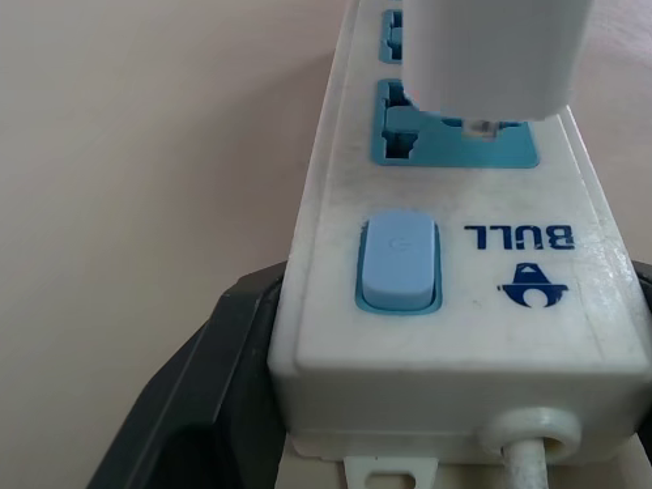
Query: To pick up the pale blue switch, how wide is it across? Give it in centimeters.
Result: 1.1 cm
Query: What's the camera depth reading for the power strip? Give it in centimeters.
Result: 7.3 cm
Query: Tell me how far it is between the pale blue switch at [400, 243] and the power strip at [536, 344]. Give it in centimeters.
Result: 2.5 cm
